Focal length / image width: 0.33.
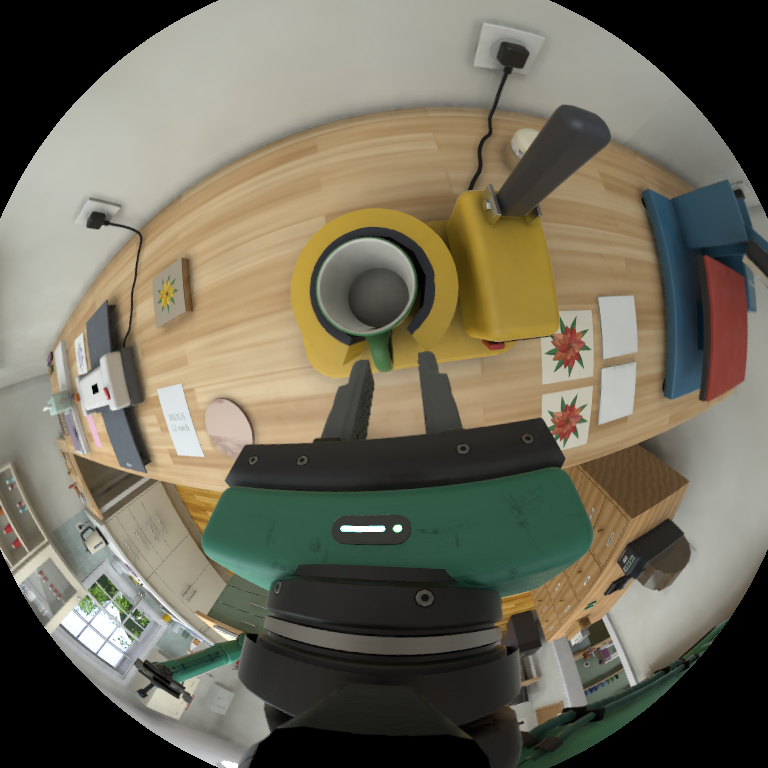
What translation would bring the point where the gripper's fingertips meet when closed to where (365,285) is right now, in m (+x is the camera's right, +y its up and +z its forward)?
(-0.028, 0.100, 0.101)

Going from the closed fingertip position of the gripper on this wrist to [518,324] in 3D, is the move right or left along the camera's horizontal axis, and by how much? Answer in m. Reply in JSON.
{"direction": "right", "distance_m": 0.099}

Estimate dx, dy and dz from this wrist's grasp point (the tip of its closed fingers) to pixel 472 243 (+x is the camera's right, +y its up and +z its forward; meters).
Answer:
(0.063, 0.102, 0.006)

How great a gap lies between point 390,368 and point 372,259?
0.110 meters

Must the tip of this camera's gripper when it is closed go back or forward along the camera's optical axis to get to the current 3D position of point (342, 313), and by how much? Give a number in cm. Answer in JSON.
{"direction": "forward", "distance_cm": 6.6}

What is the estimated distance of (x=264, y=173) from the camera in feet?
0.878

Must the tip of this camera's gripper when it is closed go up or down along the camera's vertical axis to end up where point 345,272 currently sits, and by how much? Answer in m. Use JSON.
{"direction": "up", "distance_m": 0.098}

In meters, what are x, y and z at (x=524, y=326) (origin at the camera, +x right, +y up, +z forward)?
(0.112, 0.046, 0.176)

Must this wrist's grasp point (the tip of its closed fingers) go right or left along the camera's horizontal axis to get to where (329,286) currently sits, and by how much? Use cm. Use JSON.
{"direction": "left", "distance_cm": 5.5}

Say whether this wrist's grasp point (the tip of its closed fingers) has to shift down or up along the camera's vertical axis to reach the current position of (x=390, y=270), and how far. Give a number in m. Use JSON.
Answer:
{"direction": "up", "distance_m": 0.115}

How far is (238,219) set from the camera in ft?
0.948

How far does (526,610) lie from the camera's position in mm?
1674

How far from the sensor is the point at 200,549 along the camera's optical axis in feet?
5.593

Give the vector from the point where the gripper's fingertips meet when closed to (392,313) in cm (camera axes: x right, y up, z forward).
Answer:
(0.2, 6.8, 10.5)

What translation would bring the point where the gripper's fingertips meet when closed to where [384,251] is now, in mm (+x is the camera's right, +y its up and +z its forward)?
(-7, 103, 30)

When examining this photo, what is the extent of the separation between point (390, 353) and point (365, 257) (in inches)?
3.83

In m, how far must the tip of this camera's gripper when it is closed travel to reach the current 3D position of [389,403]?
0.172

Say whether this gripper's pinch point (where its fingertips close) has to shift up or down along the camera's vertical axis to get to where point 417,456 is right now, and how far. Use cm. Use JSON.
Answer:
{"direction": "down", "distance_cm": 3.1}

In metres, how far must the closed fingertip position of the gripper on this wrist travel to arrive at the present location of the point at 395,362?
0.126

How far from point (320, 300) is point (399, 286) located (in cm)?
10.9
